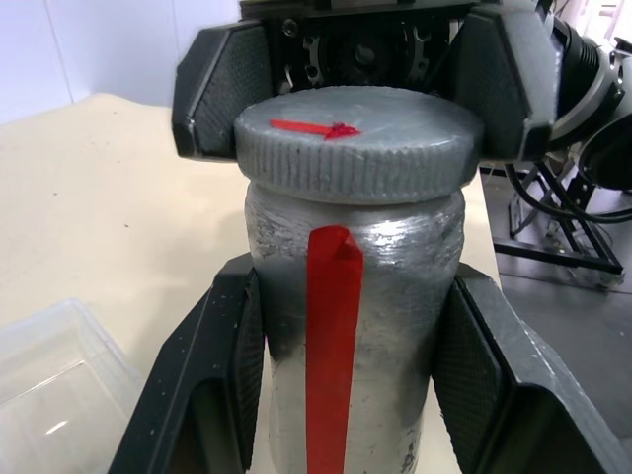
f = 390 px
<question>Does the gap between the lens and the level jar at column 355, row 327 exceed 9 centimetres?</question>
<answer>no</answer>
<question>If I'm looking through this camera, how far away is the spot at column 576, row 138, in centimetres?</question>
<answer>About 24.5 centimetres from the camera.</answer>
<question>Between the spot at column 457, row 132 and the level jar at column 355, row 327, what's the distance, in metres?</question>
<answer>My estimate is 0.037 metres.</answer>
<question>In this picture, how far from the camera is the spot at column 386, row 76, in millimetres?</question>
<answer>It's roughly 118 millimetres from the lens.</answer>
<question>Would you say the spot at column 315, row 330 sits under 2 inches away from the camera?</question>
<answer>no</answer>
